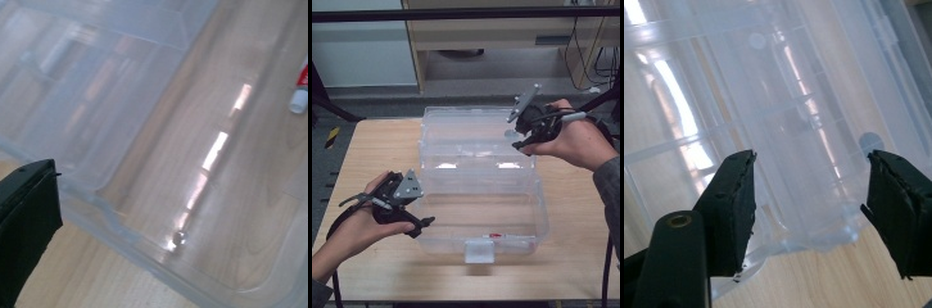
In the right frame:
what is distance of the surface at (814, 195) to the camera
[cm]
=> approx. 37.4 centimeters
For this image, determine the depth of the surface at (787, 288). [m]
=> approx. 0.345 meters
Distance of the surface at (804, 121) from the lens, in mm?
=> approx. 383 millimeters
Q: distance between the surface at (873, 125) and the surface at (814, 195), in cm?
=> approx. 13.7 centimeters
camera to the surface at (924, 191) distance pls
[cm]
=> approx. 7.2 centimeters
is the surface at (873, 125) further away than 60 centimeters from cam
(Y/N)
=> N
